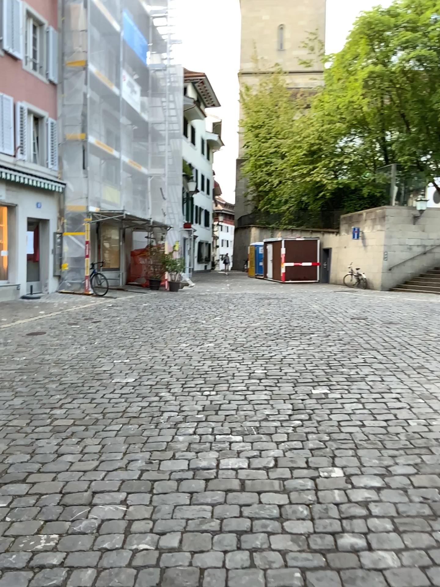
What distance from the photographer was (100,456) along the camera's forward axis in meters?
3.06

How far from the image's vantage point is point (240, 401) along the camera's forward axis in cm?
411

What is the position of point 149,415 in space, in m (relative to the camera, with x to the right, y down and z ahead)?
(-0.56, 0.96, 3.80)

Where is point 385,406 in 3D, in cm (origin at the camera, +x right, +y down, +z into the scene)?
(130, 91, 387)

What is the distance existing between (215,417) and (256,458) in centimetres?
79

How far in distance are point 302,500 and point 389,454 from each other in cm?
78

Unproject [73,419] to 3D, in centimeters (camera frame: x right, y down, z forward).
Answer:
(-113, 98, 374)

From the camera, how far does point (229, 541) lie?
7.08 feet

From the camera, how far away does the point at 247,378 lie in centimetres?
482

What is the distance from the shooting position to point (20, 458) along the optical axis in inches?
121

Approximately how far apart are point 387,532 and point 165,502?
3.53 ft

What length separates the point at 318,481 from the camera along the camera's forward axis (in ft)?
8.73

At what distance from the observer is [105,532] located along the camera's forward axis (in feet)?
7.38

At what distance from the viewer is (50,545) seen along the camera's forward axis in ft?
7.11

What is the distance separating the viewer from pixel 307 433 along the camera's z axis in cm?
335
